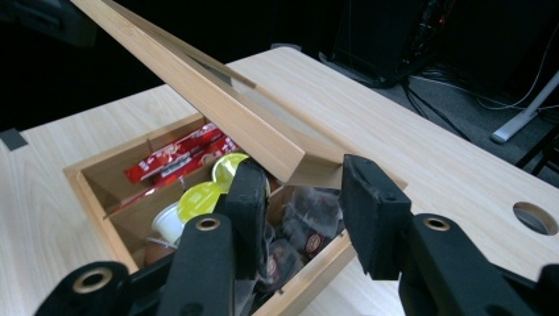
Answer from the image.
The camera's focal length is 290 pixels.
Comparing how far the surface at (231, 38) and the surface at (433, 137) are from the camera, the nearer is the surface at (433, 137).
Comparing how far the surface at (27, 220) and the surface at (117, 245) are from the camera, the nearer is the surface at (117, 245).
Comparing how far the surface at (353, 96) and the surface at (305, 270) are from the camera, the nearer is the surface at (305, 270).
